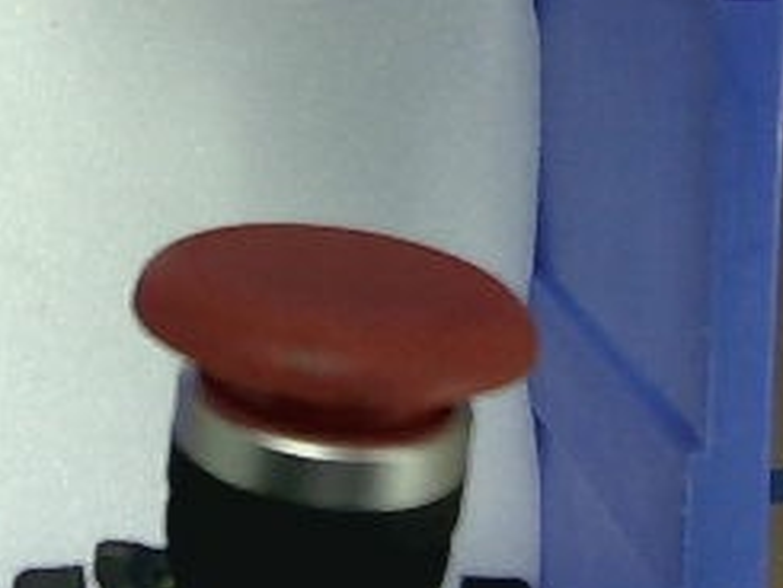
1. The red button length? [inches]
1.4
